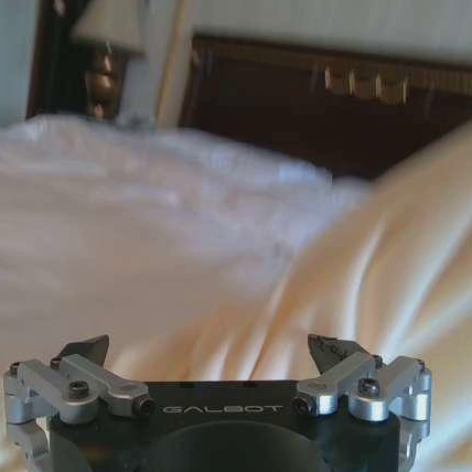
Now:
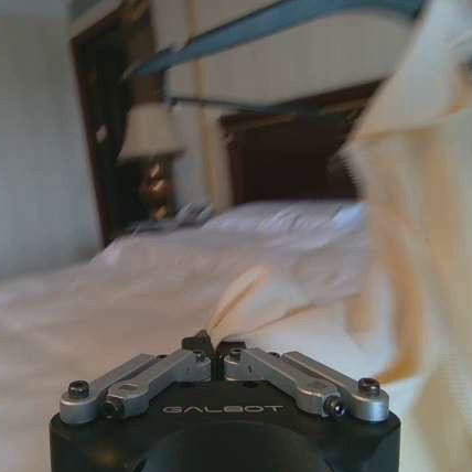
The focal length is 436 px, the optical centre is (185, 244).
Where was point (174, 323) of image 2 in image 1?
[84, 212]
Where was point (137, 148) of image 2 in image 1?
[96, 28]
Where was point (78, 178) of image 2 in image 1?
[19, 43]
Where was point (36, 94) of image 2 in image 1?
out of view
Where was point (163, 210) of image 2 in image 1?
[101, 109]
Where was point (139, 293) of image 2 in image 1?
[52, 174]
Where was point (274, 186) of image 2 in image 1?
[225, 124]
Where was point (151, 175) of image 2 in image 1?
[103, 66]
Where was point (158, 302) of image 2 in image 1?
[71, 188]
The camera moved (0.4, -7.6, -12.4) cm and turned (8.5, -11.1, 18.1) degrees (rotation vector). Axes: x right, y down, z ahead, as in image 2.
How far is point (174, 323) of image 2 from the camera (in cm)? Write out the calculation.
Match in image 1: (84, 212)
Lens distortion: small
With the camera's turn undone = (84, 212) rotated by (-8.5, 11.1, -18.1) degrees = (174, 295)
Parallax in y = 295 - 323 = -28 px
Pixels from centre = 295 - 244 = 51 px
Depth = (focal length · move down - pixels from centre · move ahead) / parallax = (436 · (-7.6) - 51 · (-12.4)) / (-28) = (-3313.6 - (-632.4)) / (-28) = -2681.2 / (-28) = 95.8 cm
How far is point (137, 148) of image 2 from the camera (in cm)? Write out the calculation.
Match in image 1: (96, 28)
Lens distortion: small
With the camera's turn undone = (96, 28) rotated by (-8.5, 11.1, -18.1) degrees = (135, 130)
Parallax in y = 130 - 148 = -18 px
Pixels from centre = 130 - 244 = -114 px
Depth = (focal length · move down - pixels from centre · move ahead) / parallax = (436 · (-7.6) - (-114) · (-12.4)) / (-18) = (-3313.6 - 1413.6) / (-18) = -4727.2 / (-18) = 262.6 cm
